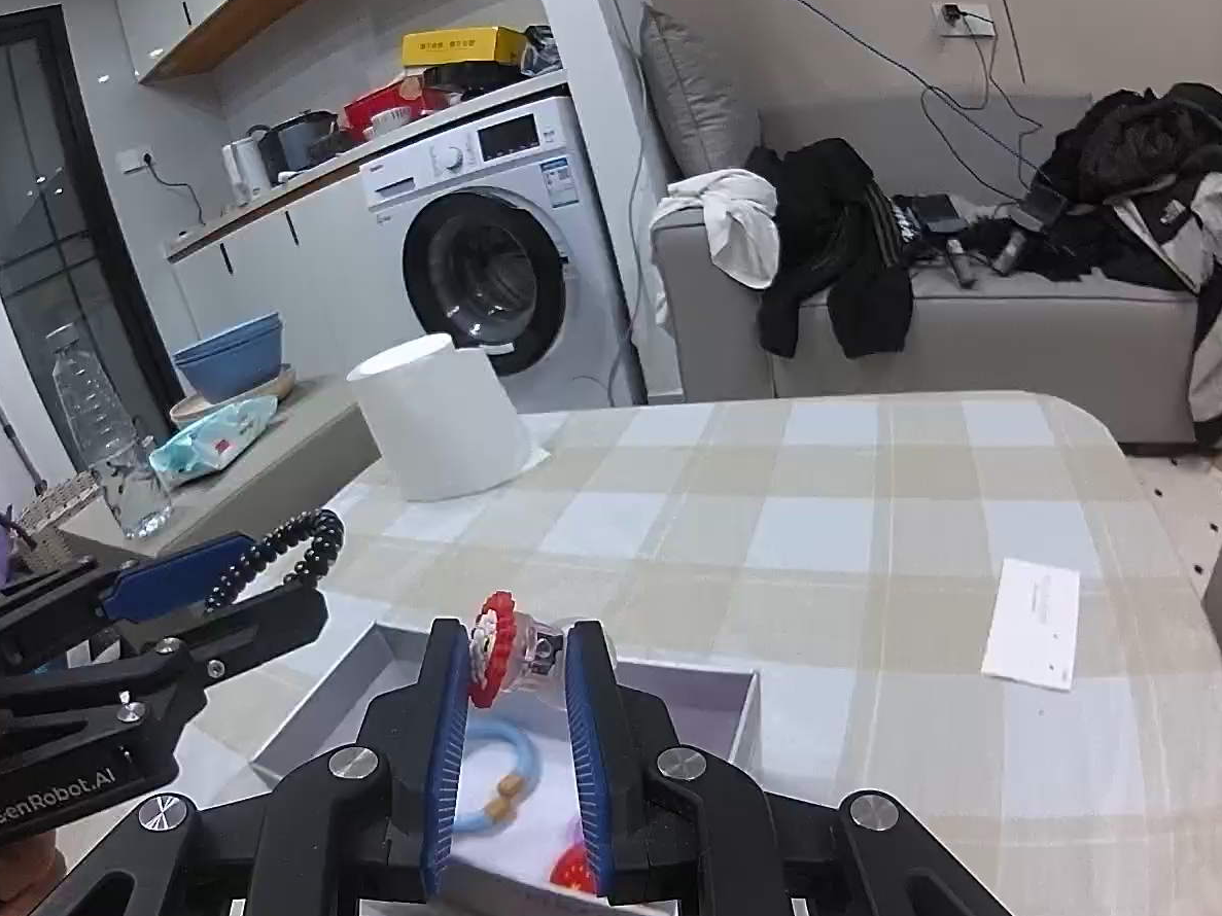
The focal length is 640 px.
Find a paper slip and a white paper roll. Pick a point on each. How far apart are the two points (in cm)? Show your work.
Paper slip: pixel (1035, 614), depth ≈ 23.5 cm
White paper roll: pixel (440, 415), depth ≈ 51.0 cm
Gap in the image plane ≈ 34.4 cm
Depth gap = 51.0 - 23.5 = 27.5 cm
Total distance = sqrt(gap in the image plane^2 + depth gap^2) = sqrt(34.4^2 + 27.5^2) = 44.0 cm
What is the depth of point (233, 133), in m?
2.26
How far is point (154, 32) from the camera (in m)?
1.67
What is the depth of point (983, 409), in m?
0.41
